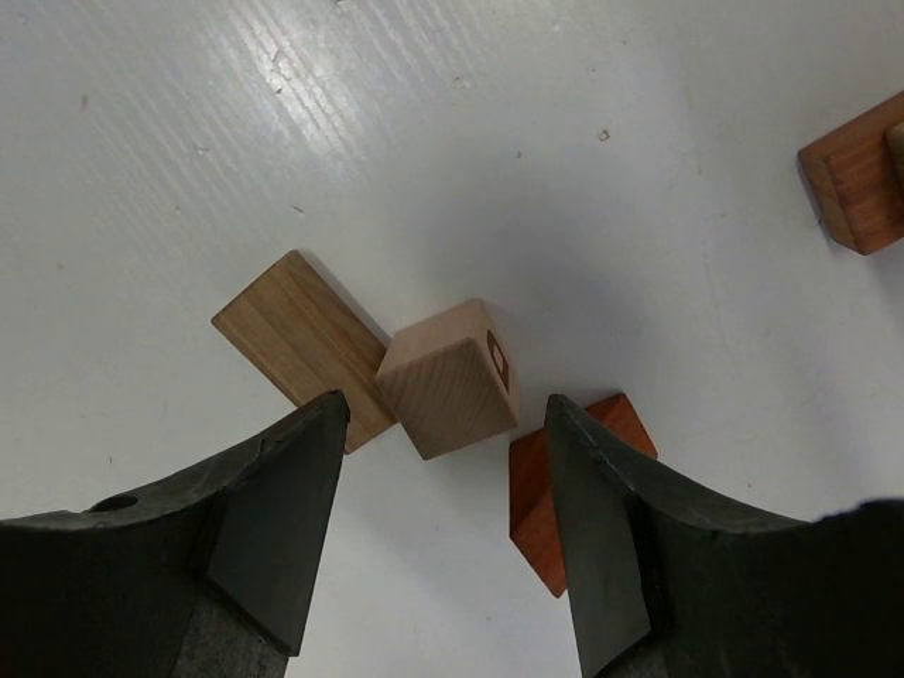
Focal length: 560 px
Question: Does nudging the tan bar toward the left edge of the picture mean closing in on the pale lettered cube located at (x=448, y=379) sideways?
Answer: no

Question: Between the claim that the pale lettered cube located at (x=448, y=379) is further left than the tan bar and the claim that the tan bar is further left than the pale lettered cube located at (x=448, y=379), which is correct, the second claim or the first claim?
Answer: the second claim

